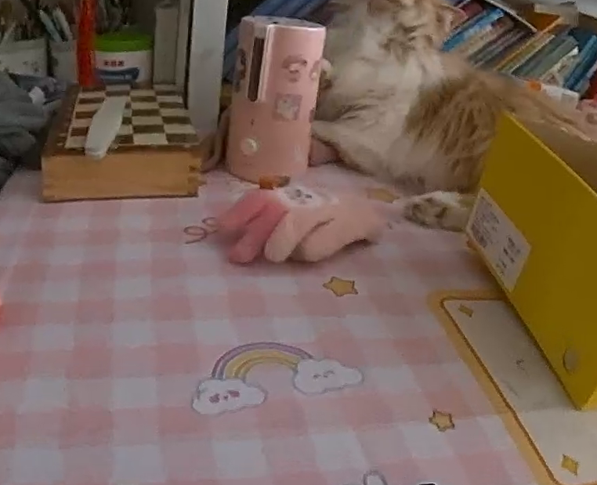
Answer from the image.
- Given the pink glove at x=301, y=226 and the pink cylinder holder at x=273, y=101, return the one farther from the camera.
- The pink cylinder holder is more distant.
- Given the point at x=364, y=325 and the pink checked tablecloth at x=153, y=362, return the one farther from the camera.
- The point at x=364, y=325 is more distant.
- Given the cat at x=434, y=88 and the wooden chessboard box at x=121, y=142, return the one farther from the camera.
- The cat is more distant.
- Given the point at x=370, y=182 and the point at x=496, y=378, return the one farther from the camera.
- The point at x=370, y=182 is more distant.
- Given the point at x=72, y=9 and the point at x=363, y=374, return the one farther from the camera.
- The point at x=72, y=9 is more distant.
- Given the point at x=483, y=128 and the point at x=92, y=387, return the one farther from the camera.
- The point at x=483, y=128 is more distant.
